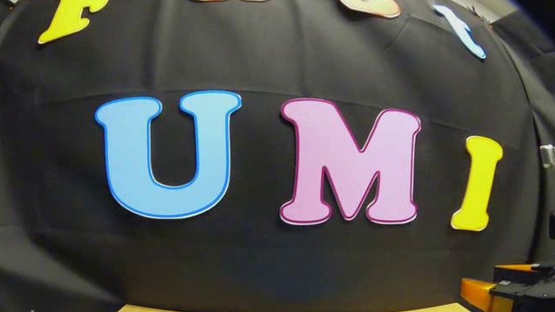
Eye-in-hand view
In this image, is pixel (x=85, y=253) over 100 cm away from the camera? no
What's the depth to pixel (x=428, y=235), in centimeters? ~62.2 cm
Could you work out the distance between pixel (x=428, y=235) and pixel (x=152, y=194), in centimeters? ~70.4 cm
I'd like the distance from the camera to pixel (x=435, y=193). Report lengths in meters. ~0.620 m
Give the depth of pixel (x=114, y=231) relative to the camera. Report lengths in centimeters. ~53.6 cm
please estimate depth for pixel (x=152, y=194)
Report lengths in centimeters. ~54.7 cm
